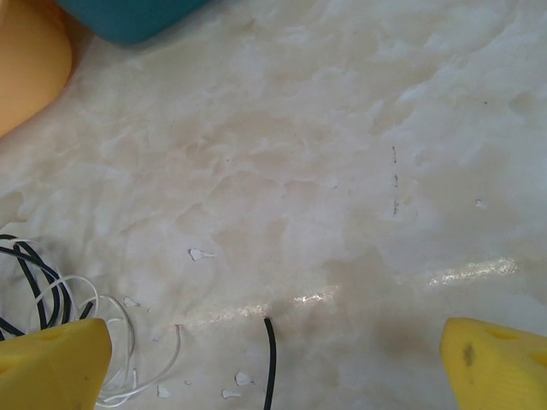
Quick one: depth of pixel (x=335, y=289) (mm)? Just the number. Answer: 174
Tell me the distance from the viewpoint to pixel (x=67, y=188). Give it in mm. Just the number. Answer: 232
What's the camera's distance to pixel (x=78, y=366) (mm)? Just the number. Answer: 80
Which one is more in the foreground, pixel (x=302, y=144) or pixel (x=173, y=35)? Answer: pixel (x=302, y=144)
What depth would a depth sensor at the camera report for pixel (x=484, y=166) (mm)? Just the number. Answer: 169
